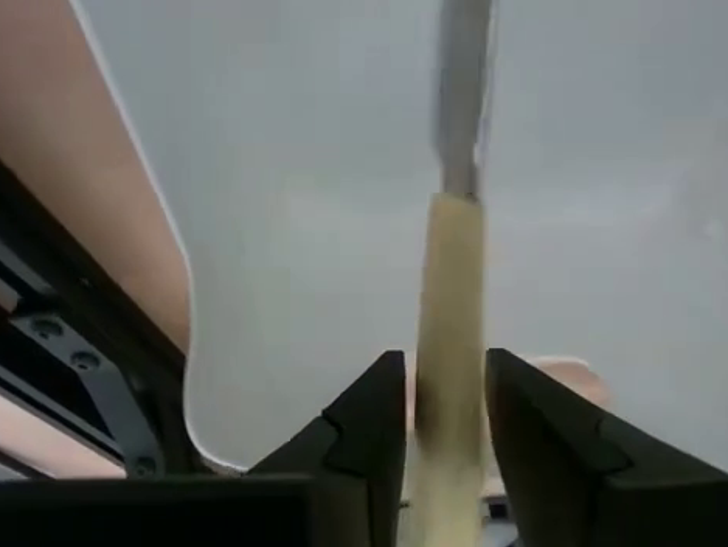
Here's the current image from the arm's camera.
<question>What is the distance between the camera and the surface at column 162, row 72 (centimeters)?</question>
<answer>Around 13.3 centimeters.</answer>
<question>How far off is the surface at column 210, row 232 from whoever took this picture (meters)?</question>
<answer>Close to 0.175 meters.</answer>
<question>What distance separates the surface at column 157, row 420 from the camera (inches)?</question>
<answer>Maybe 8.3 inches.</answer>
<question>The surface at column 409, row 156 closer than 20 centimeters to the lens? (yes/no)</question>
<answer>Yes</answer>
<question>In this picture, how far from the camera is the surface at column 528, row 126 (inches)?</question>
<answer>It's roughly 5.5 inches from the lens.</answer>
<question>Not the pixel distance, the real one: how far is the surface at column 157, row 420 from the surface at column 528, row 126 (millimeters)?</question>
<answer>About 181 millimeters apart.</answer>
